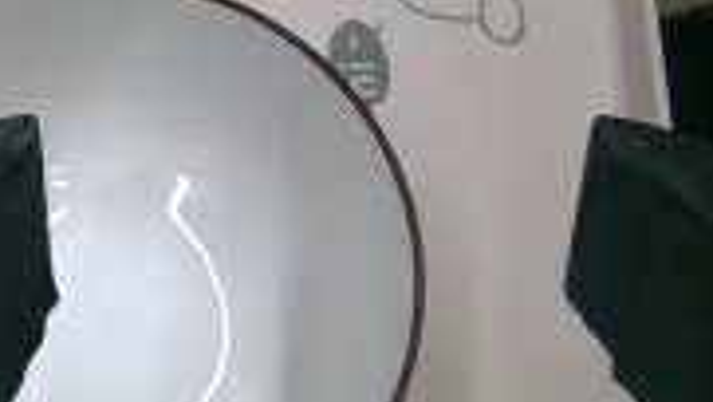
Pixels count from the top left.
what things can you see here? there's a shiny whitish bowl or plate with a brown rim, a pale surface with grey cartoon-like drawings, and two dark gripper fingers.
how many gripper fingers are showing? two dark gripper fingers are showing, one on each side.
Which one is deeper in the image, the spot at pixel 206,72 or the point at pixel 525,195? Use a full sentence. Out of the point at pixel 525,195 and the spot at pixel 206,72, the one further from the camera is the point at pixel 525,195.
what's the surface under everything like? it's a pale, beige-ish surface with a raised-looking edge and some grey printed drawings.
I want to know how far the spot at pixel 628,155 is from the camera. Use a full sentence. The photo places the spot at pixel 628,155 at a depth of 4.1 in.
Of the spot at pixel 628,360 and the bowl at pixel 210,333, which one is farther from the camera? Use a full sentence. From the camera's viewpoint, the farther of the bowl at pixel 210,333 and the spot at pixel 628,360 is the bowl at pixel 210,333.
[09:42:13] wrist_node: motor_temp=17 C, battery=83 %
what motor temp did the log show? the log showed a motor temp of 17 c.
